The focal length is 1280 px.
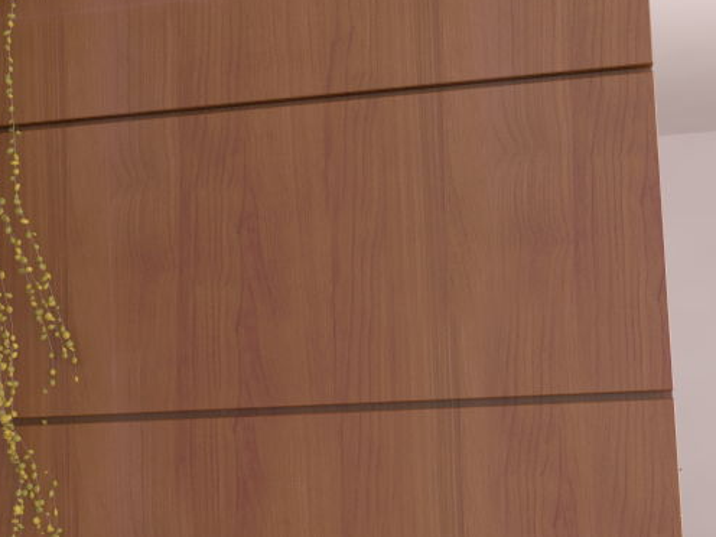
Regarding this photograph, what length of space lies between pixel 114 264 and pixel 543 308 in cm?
55

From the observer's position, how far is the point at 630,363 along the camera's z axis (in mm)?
1596

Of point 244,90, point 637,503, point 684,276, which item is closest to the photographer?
point 637,503

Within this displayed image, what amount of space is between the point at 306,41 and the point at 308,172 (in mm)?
172

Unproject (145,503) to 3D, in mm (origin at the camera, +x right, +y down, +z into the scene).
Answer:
(-276, 305, 1637)

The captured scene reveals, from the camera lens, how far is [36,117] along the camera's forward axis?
1714mm

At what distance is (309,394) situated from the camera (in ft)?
5.35

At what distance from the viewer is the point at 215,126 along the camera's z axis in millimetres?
1685

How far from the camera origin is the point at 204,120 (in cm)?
169

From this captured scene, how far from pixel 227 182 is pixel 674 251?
16.0 feet

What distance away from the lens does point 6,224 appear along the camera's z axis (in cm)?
164

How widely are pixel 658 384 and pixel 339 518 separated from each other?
421 mm

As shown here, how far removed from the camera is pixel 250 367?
64.7 inches

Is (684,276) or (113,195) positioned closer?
(113,195)

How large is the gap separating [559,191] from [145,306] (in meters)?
0.55

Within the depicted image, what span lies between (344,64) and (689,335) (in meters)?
4.84

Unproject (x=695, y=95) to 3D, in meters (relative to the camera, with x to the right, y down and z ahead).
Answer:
(1.39, -0.71, 5.60)

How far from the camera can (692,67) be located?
514cm

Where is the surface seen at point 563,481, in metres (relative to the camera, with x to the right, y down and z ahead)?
(0.25, 0.26, 1.59)

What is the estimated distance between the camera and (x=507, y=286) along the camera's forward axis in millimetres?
1622

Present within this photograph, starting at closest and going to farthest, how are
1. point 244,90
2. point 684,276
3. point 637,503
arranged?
point 637,503
point 244,90
point 684,276

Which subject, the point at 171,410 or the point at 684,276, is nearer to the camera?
the point at 171,410

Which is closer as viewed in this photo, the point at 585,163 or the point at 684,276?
the point at 585,163
